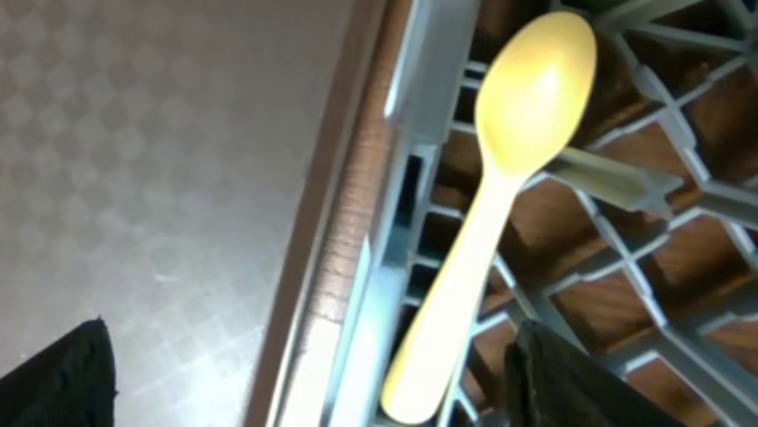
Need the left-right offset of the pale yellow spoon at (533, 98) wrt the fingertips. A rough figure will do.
71 millimeters right.
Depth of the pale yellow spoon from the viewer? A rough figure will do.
About 185 millimeters.
